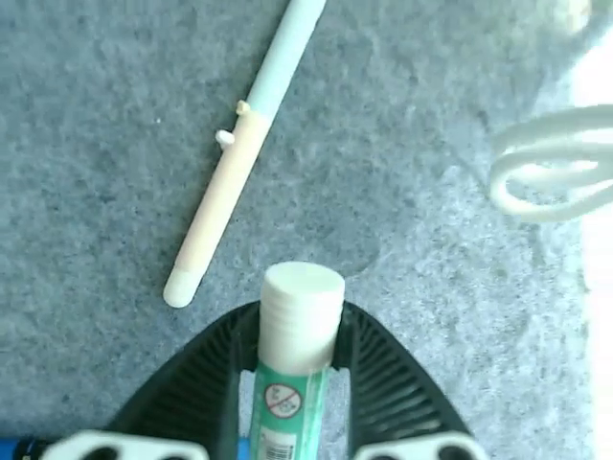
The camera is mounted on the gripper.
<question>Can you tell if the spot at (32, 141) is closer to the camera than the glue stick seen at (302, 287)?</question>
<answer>No.</answer>
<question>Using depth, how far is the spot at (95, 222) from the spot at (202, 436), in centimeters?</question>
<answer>Around 11.2 cm, point to point.</answer>
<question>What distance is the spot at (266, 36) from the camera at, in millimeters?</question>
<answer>The depth is 164 mm.</answer>
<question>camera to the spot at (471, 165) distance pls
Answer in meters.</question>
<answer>Approximately 0.184 m.</answer>
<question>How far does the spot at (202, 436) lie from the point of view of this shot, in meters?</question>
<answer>Its depth is about 0.079 m.</answer>
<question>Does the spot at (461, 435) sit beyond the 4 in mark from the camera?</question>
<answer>No.</answer>
